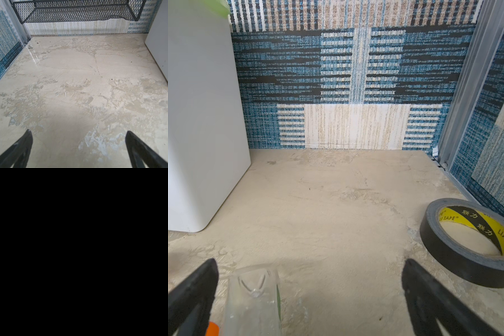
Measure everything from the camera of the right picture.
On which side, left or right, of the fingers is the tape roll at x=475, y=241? right
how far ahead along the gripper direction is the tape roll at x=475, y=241 12.2 cm
